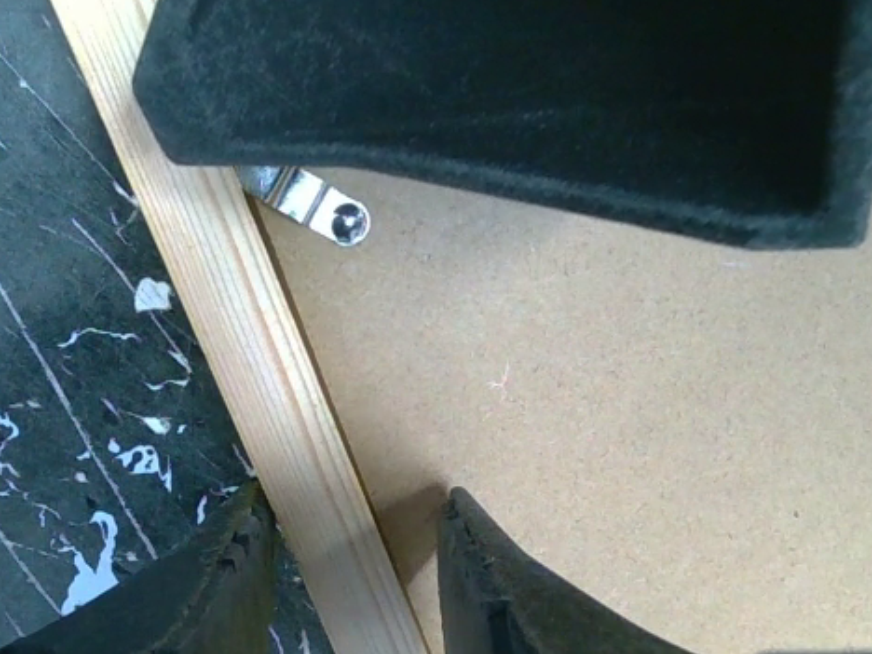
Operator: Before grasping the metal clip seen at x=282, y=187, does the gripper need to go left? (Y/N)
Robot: Y
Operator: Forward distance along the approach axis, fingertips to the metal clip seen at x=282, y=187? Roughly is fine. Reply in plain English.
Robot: 3 cm or so.
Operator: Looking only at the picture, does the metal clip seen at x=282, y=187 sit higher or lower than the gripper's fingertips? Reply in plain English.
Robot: The metal clip seen at x=282, y=187 is higher in the picture.
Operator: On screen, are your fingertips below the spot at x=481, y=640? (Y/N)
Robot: N.
